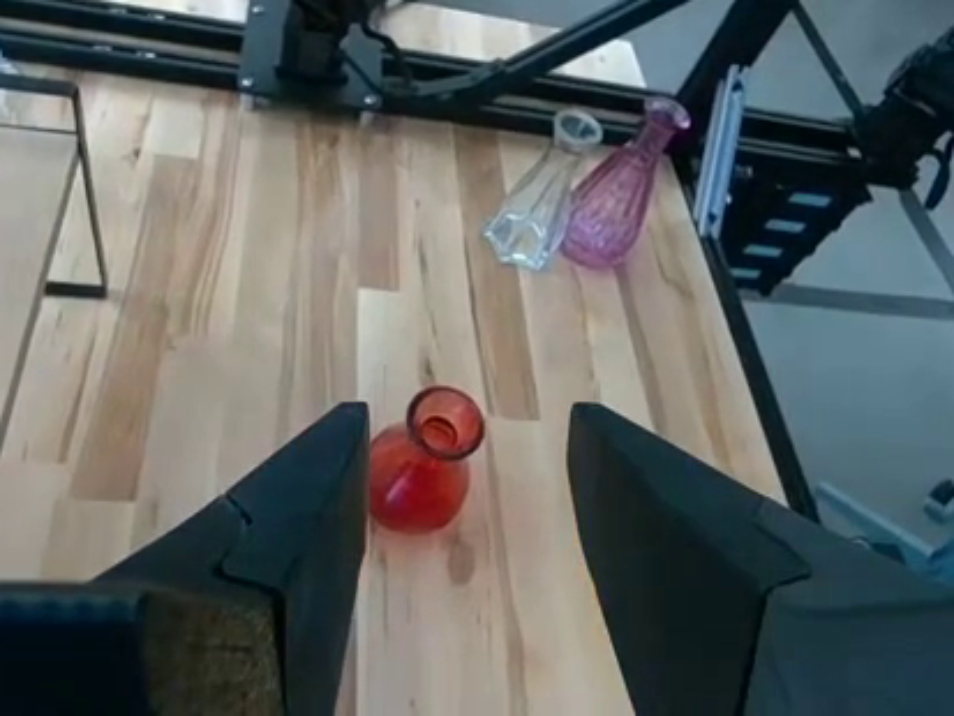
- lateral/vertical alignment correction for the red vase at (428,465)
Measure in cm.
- 0.2 cm left, then 17.0 cm down.
